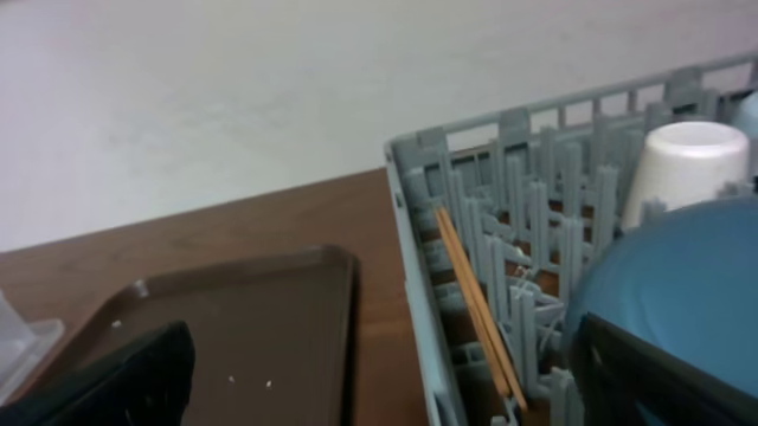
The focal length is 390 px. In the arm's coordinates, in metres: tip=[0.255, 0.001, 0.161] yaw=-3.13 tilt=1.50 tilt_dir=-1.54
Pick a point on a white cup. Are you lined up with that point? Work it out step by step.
White cup: at (695, 152)
Going straight down, the gripper lands: below the image
Error right in the image ≈ 0.205 m
Error up in the image ≈ 0.179 m
Image right, in the arm's axes = (cos(yaw), sin(yaw)) = (cos(-3.13), sin(-3.13)) = (-1.000, -0.012)
Image up, in the arm's axes = (-sin(yaw), cos(yaw)) = (0.012, -1.000)
Move = error right × image right + error up × image up = 0.205 × (-1.000, -0.012) + 0.179 × (0.012, -1.000) = (-0.203, -0.181) m
New position = tip + move = (0.255, 0.001) + (-0.203, -0.181) = (0.052, -0.180) m
Length of the move = √((-0.203)² + (-0.181)²) = 0.272 m
Lined up (within 0.02 m)? 0.272 ≥ 0.02, so no
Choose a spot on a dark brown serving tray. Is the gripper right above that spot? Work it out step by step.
Dark brown serving tray: at (262, 307)
Going straight down, the gripper lands: below the image
Error right in the image ≈ -0.163 m
Error up in the image ≈ 0.231 m
Image right, in the arm's axes = (cos(yaw), sin(yaw)) = (cos(-3.13), sin(-3.13)) = (-1.000, -0.012)
Image up, in the arm's axes = (-sin(yaw), cos(yaw)) = (0.012, -1.000)
Move = error right × image right + error up × image up = -0.163 × (-1.000, -0.012) + 0.231 × (0.012, -1.000) = (0.166, -0.229) m
New position = tip + move = (0.255, 0.001) + (0.166, -0.229) = (0.421, -0.228) m
Length of the move = √(0.166² + (-0.229)²) = 0.283 m
Lined up (within 0.02 m)? 0.283 ≥ 0.02, so no
